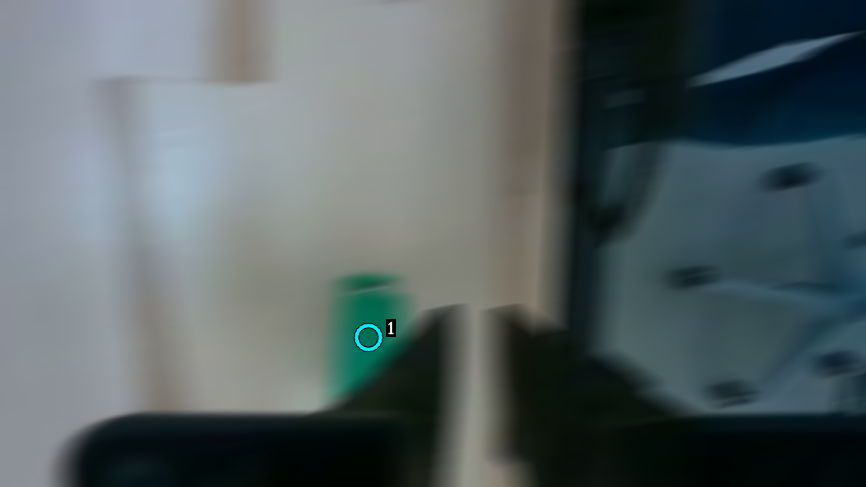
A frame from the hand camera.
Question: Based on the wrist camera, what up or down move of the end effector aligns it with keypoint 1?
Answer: Nudge it 1.4 centimeters down.

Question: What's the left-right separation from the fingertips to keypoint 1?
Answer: It's 3.0 centimeters to the left.

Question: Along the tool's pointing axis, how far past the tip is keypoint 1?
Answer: 1.7 centimeters more.

